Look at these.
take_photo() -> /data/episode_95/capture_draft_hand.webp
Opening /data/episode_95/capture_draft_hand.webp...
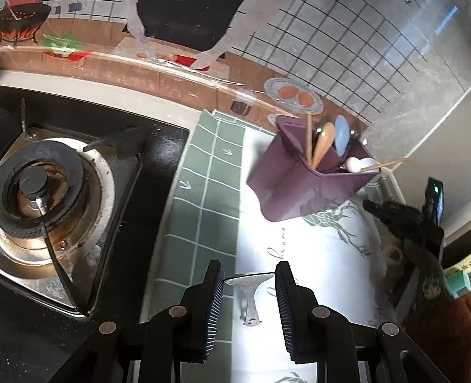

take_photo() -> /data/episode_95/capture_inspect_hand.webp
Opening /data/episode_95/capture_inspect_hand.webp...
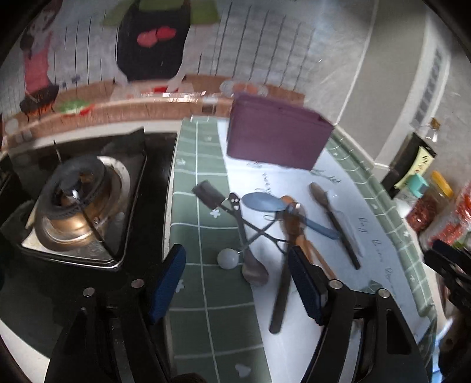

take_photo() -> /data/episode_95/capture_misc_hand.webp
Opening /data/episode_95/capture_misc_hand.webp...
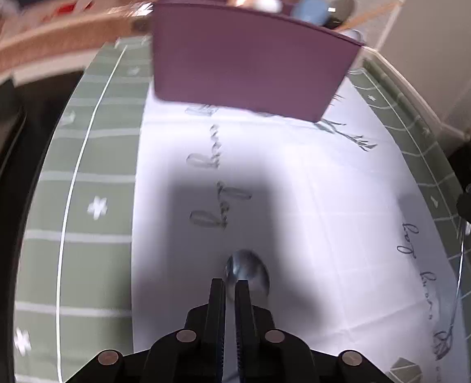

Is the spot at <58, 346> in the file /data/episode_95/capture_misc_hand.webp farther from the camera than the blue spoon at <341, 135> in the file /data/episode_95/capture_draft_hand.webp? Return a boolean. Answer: False
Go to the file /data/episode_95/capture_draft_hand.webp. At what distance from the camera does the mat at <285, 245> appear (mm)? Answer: 291 millimetres
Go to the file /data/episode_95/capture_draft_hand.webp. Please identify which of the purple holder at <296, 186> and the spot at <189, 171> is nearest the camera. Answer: The purple holder at <296, 186>
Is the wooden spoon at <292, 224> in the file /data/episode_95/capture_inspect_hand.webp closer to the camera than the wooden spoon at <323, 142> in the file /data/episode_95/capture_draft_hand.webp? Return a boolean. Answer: True
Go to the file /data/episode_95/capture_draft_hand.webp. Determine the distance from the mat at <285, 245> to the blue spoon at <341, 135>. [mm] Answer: 179 millimetres
